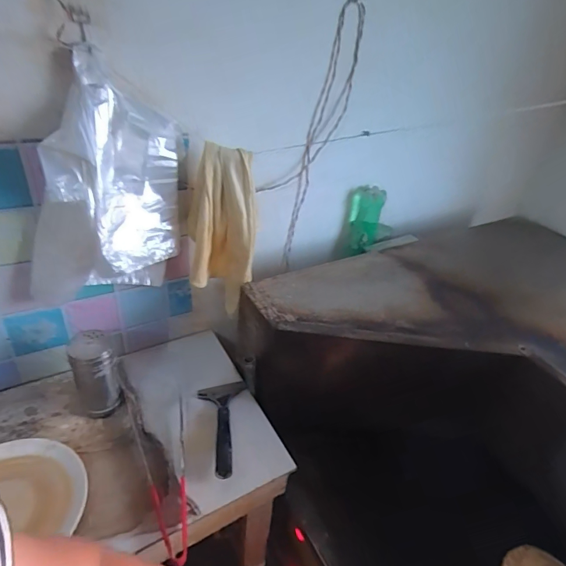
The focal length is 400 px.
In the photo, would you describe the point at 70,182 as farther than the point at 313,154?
No

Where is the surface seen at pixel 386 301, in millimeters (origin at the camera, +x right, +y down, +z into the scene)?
(209, 37, 806)

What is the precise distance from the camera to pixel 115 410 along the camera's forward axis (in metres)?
0.80

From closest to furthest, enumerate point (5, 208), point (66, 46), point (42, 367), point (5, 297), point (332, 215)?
point (66, 46) → point (5, 208) → point (5, 297) → point (42, 367) → point (332, 215)

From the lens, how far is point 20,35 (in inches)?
21.26

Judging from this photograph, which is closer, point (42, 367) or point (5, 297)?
point (5, 297)

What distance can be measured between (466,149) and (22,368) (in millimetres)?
1192

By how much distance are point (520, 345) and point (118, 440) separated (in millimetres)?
755

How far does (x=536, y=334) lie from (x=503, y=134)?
57.1cm

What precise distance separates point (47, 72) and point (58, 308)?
1.388 feet

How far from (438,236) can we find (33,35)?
914mm

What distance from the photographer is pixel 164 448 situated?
74.3cm

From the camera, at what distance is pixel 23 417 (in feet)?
2.54

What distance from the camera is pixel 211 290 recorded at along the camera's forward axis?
959 millimetres

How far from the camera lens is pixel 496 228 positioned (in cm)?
107.0

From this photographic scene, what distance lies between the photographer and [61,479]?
2.197ft

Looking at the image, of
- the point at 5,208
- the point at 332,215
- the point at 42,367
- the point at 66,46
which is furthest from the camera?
the point at 332,215

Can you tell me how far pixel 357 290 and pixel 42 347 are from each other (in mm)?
653

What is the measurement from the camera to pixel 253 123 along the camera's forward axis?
89.7cm

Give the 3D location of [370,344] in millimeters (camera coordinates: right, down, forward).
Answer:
(158, 111, 726)

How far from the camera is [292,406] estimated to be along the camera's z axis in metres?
0.83

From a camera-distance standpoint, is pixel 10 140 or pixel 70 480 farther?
pixel 70 480

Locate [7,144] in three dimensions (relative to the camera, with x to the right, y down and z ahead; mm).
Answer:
(-414, -209, 603)
